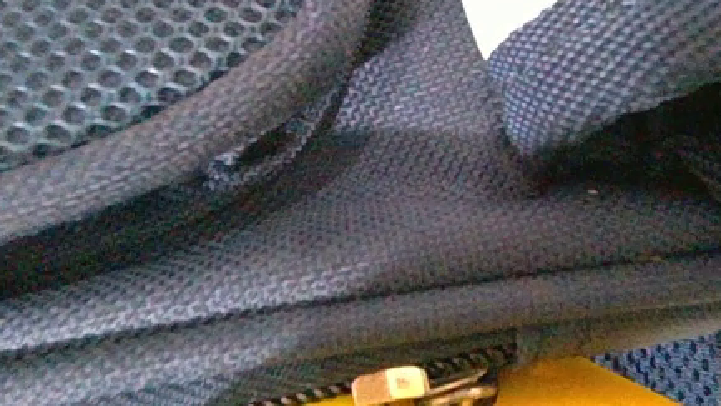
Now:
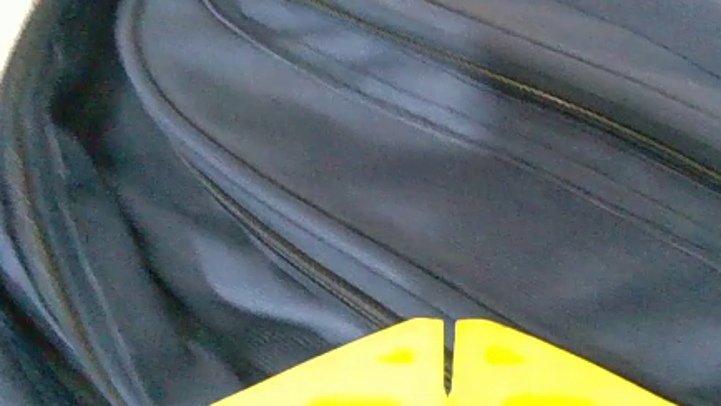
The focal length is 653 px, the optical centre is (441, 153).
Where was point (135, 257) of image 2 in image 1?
out of view
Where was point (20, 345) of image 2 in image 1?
out of view
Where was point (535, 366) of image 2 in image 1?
on the gripper
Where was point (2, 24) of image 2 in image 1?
out of view
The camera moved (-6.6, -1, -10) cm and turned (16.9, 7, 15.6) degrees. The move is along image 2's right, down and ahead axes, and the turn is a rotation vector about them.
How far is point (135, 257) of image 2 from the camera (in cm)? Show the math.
Match in image 1: out of view, so can't triangulate
Estimated depth ≈ 19.3 cm
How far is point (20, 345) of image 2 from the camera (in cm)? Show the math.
Match in image 1: out of view, so can't triangulate
Estimated depth ≈ 19.4 cm
